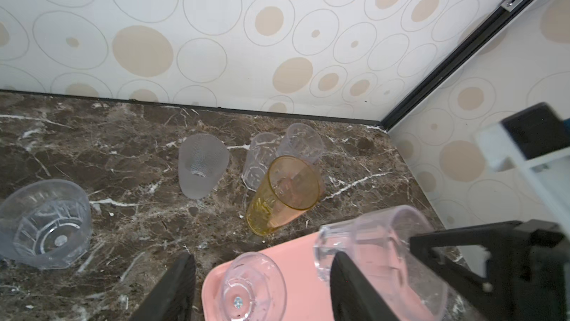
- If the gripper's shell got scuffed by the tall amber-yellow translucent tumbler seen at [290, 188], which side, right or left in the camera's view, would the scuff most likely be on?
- Right.
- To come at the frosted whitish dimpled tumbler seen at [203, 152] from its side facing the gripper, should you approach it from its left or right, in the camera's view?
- Right.
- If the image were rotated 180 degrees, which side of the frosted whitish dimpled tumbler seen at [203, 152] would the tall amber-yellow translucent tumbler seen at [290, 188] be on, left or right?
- Left.
